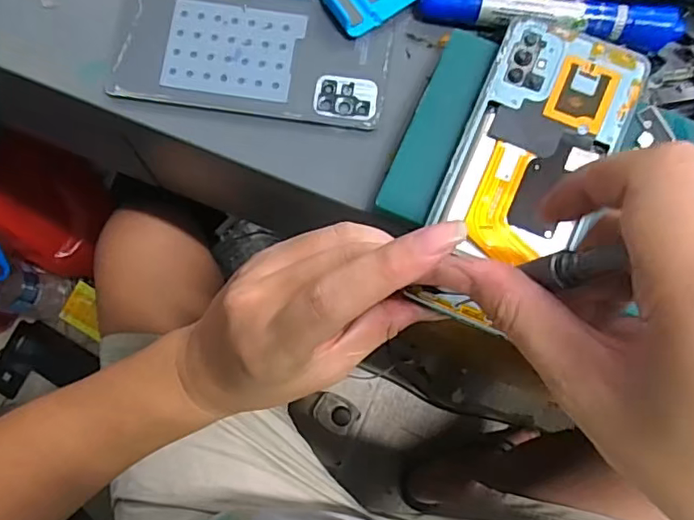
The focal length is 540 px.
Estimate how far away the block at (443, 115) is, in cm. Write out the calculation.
Endpoints: (474, 32), (396, 217)
Physical size ≈ 10.8 cm
Size in pixels = sqrt((474 - 396)^2 + (217 - 32)^2) = 201 px
Depth = focal length * physical size / size in pixels = 540 * 10.8 / 201 = 29.0 cm
